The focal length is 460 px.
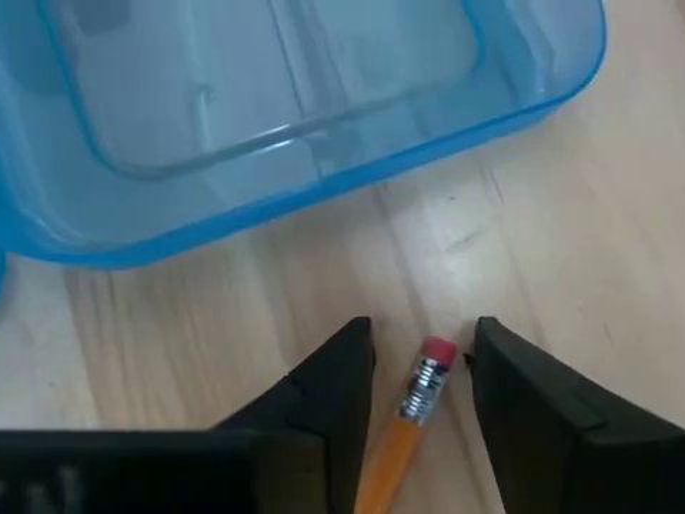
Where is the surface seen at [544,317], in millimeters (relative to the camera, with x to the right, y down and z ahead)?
(44, 13, 97)

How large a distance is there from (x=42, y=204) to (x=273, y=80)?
0.054 m

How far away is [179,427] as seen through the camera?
9.4 centimetres

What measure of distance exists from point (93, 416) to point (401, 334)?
6.3cm

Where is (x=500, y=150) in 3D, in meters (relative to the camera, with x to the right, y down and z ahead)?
(0.035, -0.024, 0.101)

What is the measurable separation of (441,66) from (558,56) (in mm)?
29

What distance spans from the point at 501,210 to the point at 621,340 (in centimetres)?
3.9

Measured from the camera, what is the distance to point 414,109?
10.1 cm

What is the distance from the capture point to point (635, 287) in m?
0.097

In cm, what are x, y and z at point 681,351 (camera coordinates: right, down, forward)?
(7.5, 2.1, 9.6)

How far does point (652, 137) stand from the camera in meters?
0.101

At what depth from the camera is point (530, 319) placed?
97 millimetres

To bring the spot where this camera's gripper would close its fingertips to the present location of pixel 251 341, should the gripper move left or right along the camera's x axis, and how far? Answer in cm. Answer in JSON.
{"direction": "left", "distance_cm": 3.6}

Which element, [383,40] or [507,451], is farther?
[383,40]

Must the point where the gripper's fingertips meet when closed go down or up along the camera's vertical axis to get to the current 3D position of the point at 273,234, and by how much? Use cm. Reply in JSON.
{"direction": "up", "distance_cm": 2.4}

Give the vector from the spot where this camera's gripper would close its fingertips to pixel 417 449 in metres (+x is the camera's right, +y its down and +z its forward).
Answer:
(-0.003, 0.020, -0.016)

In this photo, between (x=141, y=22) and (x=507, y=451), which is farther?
(x=141, y=22)

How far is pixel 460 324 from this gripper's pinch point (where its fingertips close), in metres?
0.015

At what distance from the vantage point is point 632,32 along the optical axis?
10.4 cm

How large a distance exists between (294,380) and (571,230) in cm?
6.9

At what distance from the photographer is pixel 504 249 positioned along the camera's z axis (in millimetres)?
98

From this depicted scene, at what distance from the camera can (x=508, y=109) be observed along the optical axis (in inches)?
3.97

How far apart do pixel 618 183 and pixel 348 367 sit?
0.074 m

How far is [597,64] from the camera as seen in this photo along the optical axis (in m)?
0.102
